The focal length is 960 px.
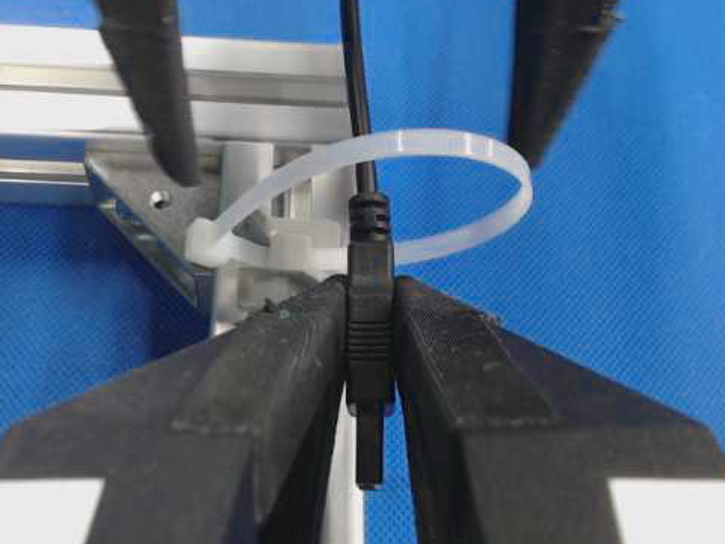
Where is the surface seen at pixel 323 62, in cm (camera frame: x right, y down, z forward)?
(-0.9, -4.8, 21.9)

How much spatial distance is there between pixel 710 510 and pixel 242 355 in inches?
2.00

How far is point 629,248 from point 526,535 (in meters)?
0.18

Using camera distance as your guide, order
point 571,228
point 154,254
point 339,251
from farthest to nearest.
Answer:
1. point 571,228
2. point 154,254
3. point 339,251

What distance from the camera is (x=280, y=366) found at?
9.8cm

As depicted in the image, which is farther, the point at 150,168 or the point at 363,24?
the point at 363,24

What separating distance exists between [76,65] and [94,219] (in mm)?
36

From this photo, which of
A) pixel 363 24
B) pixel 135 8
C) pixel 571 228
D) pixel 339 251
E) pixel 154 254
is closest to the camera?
pixel 135 8

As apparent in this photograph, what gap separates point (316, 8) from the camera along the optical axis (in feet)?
0.87

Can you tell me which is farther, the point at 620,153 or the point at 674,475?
the point at 620,153

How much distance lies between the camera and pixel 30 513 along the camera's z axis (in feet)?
0.22

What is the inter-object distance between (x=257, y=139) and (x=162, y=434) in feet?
0.46

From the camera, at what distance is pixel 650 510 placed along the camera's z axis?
6.7 cm

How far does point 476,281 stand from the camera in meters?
0.23

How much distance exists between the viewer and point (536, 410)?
3.25 inches

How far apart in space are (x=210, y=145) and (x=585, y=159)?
3.96 inches

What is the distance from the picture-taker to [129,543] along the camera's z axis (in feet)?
0.21

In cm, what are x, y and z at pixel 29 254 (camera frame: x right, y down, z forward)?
(-7.7, -0.4, 22.1)

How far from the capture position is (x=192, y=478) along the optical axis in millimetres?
70

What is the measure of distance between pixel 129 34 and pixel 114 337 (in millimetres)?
96

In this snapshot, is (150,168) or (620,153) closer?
(150,168)

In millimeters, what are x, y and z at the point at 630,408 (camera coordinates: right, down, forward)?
(23, 11, 81)

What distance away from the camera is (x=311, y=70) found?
0.715 ft
